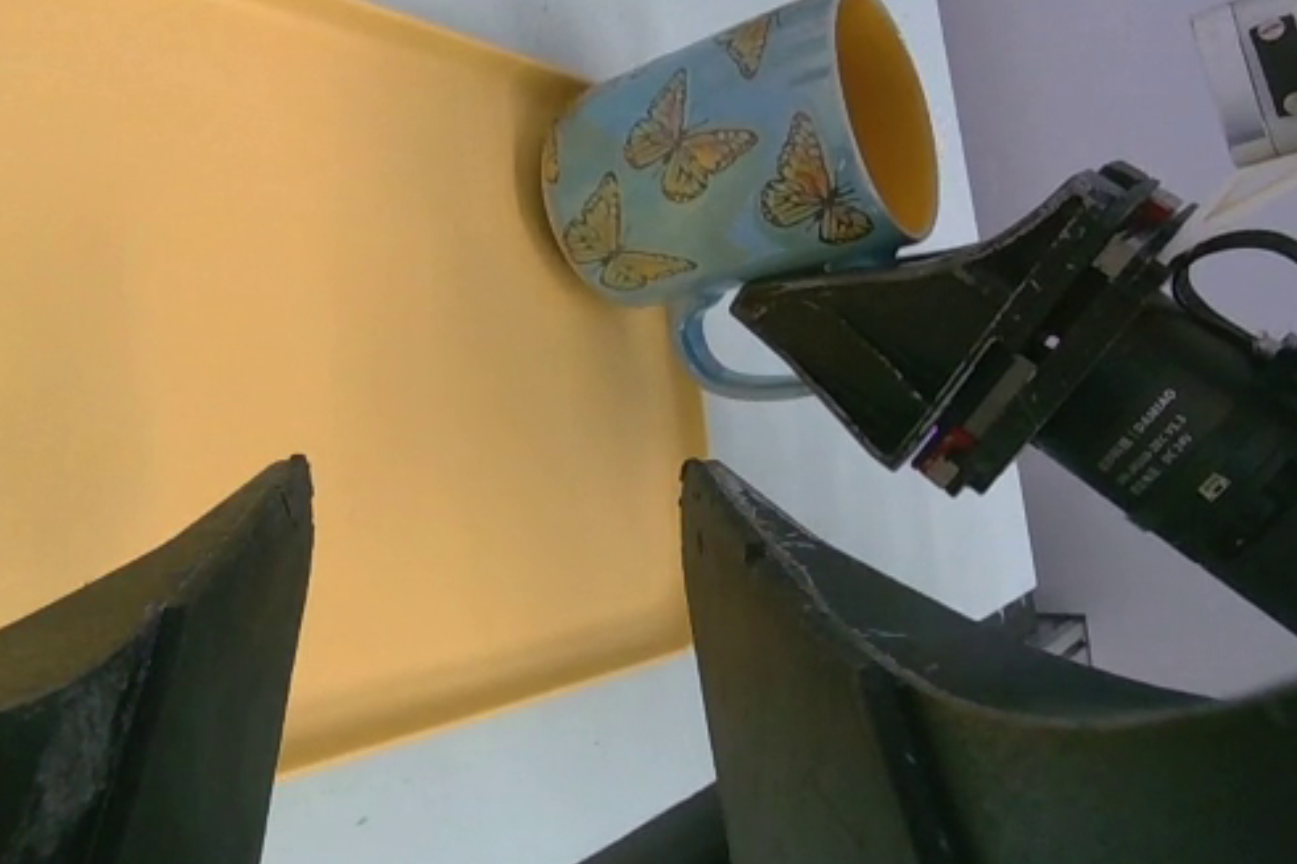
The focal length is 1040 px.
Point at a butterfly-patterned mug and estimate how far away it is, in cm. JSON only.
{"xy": [764, 151], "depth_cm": 31.1}
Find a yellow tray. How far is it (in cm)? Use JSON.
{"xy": [194, 217], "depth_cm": 27.7}
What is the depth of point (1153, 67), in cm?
72.4
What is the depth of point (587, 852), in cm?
35.3
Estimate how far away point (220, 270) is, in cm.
28.0
